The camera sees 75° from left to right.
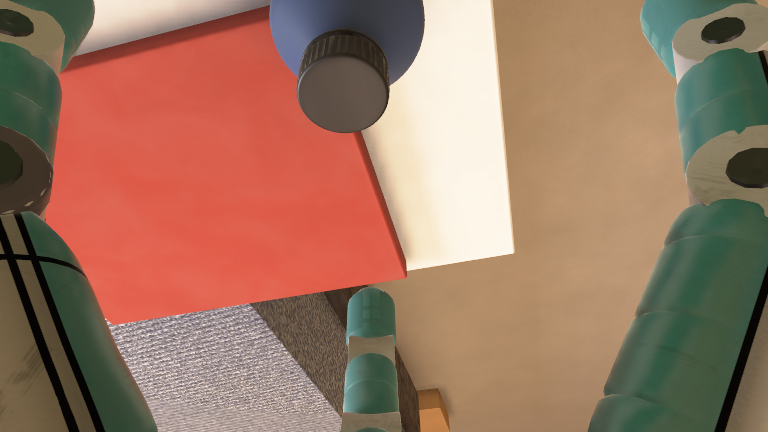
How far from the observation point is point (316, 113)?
6.04 inches

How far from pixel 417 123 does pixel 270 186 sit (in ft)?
0.328

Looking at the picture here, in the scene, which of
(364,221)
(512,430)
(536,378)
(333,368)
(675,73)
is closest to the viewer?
(675,73)

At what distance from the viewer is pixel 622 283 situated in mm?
1672

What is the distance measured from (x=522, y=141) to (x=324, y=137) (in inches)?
40.18

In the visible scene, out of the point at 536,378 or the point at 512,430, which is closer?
the point at 536,378

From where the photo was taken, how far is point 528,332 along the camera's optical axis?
189.5 cm

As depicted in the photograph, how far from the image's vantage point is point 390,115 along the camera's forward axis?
0.980ft

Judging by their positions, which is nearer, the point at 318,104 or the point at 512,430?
the point at 318,104

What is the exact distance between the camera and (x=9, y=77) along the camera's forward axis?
0.220ft

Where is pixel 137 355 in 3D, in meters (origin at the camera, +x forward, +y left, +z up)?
(0.993, 0.491, -0.278)

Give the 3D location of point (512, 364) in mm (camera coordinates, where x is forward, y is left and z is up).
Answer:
(2082, -536, -620)

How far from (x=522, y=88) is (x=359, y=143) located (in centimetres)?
91.9

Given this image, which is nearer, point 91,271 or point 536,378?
point 91,271

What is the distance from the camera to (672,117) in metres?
1.182

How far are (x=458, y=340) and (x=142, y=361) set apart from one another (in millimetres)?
1217

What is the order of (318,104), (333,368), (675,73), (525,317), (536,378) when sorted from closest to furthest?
(675,73), (318,104), (333,368), (525,317), (536,378)

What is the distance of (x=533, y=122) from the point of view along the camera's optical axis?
3.889 feet

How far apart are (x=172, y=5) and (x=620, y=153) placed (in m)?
1.233

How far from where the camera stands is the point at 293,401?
1.166m

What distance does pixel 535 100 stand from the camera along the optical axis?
114.1cm

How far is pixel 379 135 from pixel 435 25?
0.251 feet

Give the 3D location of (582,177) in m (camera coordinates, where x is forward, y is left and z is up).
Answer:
(1.318, -0.524, 0.102)
